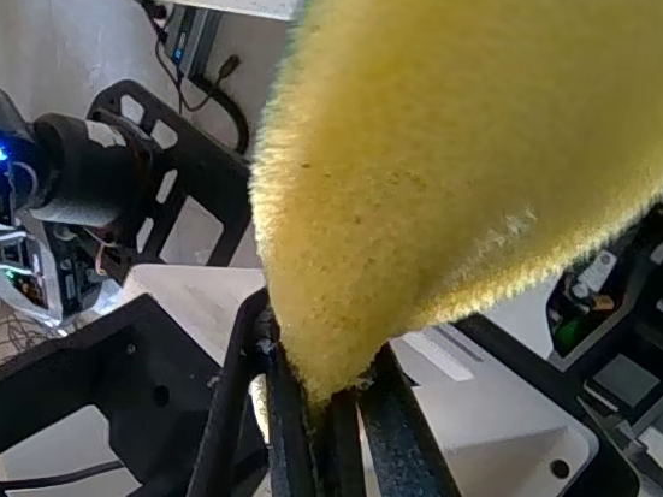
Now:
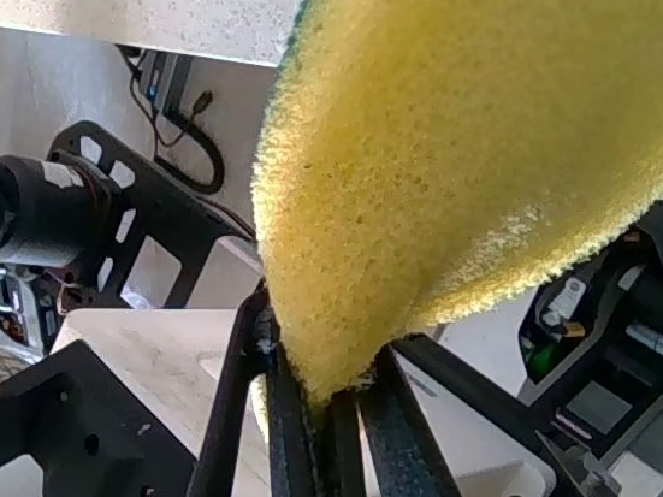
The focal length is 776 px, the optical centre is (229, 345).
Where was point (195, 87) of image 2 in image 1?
[222, 51]
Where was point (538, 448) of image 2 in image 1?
[580, 414]
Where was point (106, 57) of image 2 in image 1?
[131, 17]
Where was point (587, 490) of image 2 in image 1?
[630, 456]
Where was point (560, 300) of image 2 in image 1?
[589, 273]
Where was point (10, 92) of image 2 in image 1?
[32, 52]
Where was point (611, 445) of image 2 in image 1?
[638, 418]
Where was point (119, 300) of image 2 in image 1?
[159, 261]
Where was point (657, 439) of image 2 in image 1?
out of view
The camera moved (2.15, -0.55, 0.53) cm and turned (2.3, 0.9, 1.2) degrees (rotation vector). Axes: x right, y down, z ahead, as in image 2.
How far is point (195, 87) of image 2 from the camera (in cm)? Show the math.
Same point in image 1: (222, 51)
Lens distortion: small
With the camera's turn undone = (222, 51) rotated by (-2.3, -0.9, -1.2) degrees = (204, 86)
Shift in x = 204 − 195 = 9 px, too small to triangulate
Estimated depth ≈ 184.7 cm
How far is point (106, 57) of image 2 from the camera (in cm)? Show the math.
Same point in image 1: (131, 17)
Lens distortion: small
With the camera's turn undone = (131, 17) rotated by (-2.3, -0.9, -1.2) degrees = (114, 55)
Shift in x = 114 − 106 = 8 px, too small to triangulate
Estimated depth ≈ 207.2 cm
